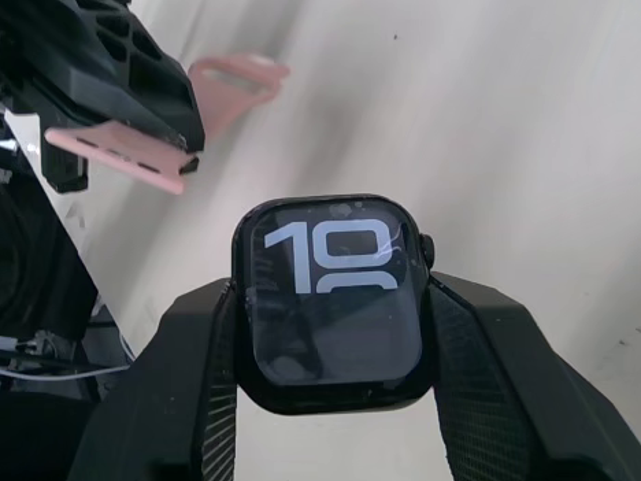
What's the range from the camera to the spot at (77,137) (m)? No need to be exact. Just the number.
0.12

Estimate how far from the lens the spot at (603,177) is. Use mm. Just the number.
138

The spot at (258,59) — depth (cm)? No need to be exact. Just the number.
19

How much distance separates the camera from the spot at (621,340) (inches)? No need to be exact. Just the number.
5

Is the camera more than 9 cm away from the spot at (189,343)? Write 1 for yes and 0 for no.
0

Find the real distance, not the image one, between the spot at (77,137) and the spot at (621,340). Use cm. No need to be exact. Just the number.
13

